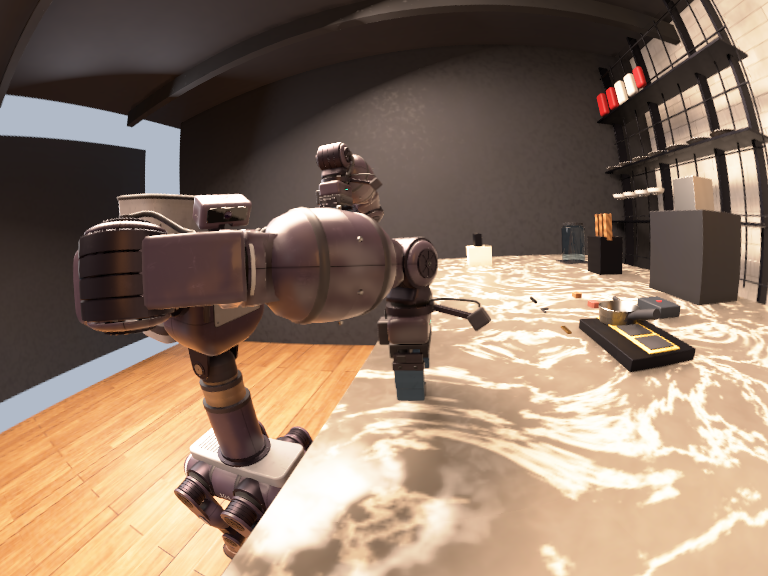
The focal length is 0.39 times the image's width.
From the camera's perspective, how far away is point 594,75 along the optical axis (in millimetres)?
2282

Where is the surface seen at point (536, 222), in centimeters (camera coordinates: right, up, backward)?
(159.8, 68.6, -282.3)

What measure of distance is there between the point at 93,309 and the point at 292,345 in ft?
11.99

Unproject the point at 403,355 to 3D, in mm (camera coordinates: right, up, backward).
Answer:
(25, -88, -383)

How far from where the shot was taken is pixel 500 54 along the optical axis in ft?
8.20

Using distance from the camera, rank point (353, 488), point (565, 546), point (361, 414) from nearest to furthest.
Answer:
point (565, 546), point (353, 488), point (361, 414)

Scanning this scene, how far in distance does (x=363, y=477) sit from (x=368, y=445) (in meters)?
0.06

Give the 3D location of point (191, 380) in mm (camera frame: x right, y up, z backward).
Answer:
(-2035, -978, -2624)

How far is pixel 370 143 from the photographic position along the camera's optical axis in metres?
3.02

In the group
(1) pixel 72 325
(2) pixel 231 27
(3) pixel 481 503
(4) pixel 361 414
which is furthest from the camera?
(1) pixel 72 325

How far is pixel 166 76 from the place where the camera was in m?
2.19

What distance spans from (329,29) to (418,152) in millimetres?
1565

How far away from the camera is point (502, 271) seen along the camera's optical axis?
5.433 feet

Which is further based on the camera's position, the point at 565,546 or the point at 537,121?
the point at 537,121

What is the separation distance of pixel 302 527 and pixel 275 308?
0.717 ft

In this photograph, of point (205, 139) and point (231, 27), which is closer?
point (231, 27)

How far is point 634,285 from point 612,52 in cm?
344.5

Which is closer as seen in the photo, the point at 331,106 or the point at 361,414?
the point at 361,414

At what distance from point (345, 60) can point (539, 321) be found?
11.866 feet

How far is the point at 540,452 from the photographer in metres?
0.28

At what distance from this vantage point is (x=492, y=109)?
2677 mm

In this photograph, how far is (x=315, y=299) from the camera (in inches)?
10.56

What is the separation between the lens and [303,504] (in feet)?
0.80
